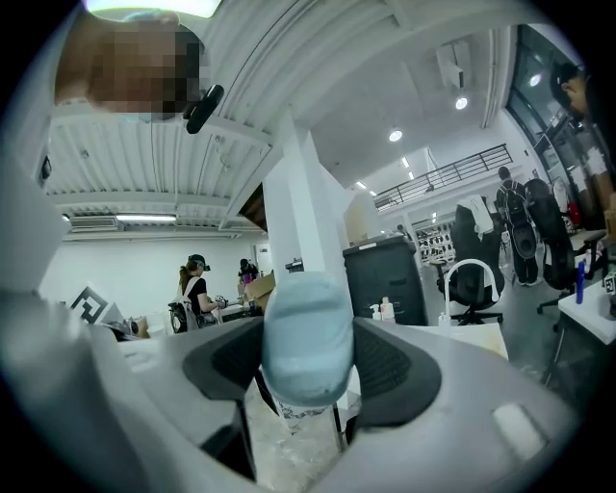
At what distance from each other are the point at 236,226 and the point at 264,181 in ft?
7.002

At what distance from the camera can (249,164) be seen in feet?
6.012

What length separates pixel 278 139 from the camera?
1.425 meters

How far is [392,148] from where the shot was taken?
4735 millimetres

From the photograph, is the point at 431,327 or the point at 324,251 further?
the point at 324,251

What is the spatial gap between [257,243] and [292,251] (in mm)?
2536

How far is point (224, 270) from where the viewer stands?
140.80 inches

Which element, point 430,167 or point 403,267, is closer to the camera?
point 403,267

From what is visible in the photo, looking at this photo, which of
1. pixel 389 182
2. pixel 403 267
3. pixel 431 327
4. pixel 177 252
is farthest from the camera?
pixel 389 182

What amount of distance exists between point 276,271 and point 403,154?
6.709 m

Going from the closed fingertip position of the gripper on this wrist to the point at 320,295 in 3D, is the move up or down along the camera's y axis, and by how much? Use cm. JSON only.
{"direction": "up", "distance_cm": 2.4}

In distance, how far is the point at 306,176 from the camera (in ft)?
3.457

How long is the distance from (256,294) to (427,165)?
703.9 cm

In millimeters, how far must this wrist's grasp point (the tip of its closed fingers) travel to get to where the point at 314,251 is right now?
904

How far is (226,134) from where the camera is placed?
1.200 m

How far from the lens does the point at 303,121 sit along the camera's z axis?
3.965ft

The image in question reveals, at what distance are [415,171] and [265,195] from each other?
6.085 metres

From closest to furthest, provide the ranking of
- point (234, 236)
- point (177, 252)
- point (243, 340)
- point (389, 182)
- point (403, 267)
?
point (243, 340), point (403, 267), point (177, 252), point (234, 236), point (389, 182)

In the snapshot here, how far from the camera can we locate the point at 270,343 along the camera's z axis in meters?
0.078

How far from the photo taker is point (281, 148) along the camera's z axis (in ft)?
4.966

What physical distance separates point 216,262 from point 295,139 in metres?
3.585

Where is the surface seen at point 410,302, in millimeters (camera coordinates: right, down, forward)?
(705, 391, 840)

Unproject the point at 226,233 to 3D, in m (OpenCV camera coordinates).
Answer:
(-2.212, -0.338, 3.652)

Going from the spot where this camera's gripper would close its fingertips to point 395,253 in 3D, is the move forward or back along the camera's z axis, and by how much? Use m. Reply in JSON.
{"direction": "forward", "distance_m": 0.818}

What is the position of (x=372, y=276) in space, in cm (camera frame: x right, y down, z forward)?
(47.6, 23.0, 101.5)

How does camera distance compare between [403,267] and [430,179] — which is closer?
[403,267]

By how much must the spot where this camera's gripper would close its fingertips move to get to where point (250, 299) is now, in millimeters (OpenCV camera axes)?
(-768, 680, 1724)
